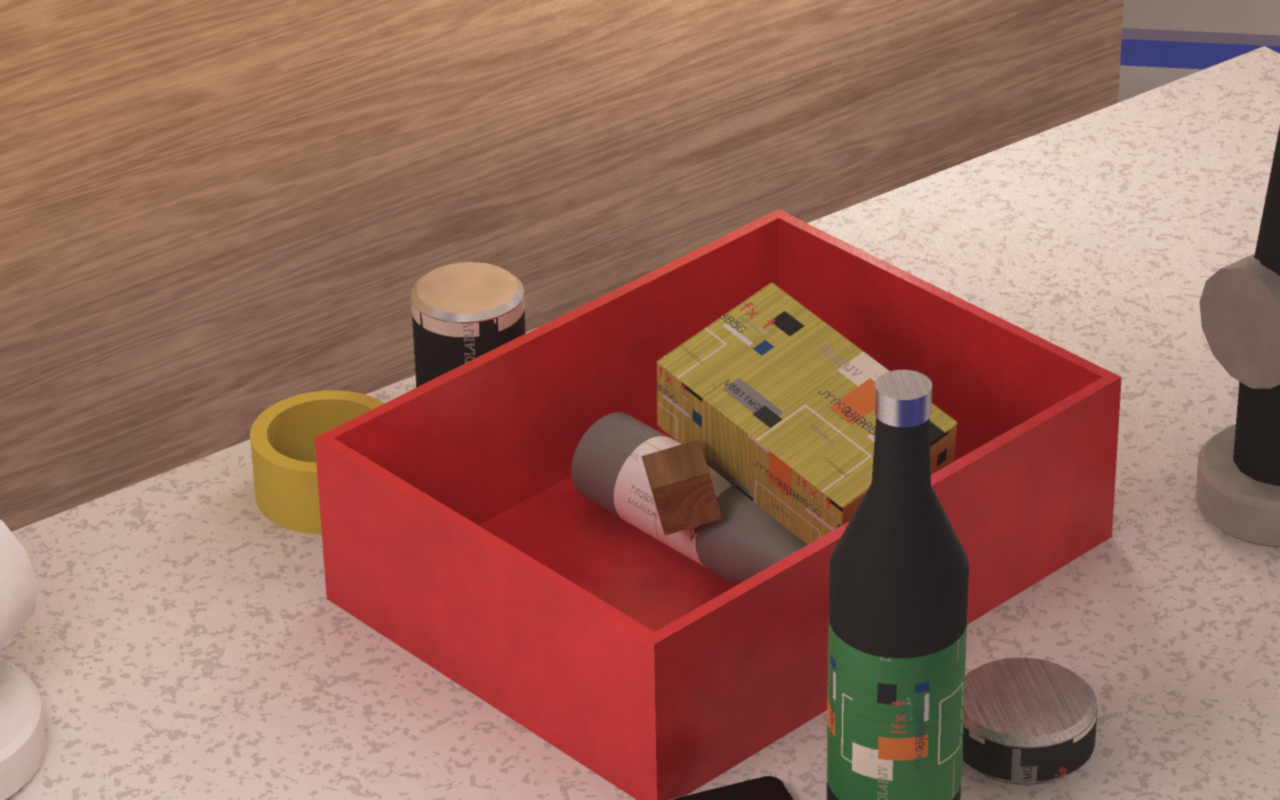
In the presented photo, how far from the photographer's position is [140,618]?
7.659ft

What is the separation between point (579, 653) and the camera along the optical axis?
7.081ft

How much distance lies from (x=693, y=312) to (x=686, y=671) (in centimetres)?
41.0

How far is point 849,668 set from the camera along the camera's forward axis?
6.728 ft

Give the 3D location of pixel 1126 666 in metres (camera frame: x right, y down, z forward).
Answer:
(0.295, 0.161, 2.275)

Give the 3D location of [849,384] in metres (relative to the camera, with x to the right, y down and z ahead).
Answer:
(0.129, -0.010, 2.306)

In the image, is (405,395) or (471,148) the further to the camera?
(471,148)

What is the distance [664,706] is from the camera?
6.980 feet

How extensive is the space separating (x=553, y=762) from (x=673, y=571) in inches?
7.99

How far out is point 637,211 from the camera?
9.440 feet

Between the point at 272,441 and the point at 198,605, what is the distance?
0.14 m

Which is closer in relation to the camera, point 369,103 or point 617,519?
point 617,519

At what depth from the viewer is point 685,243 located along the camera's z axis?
2.92m

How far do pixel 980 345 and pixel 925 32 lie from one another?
63.6cm

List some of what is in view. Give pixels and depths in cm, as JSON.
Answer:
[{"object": "box", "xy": [783, 411], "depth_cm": 229.1}, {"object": "can", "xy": [1027, 721], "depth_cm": 217.2}]

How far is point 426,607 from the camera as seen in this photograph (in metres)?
2.26

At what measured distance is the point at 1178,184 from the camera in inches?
109.44

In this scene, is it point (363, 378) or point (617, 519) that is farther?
point (363, 378)
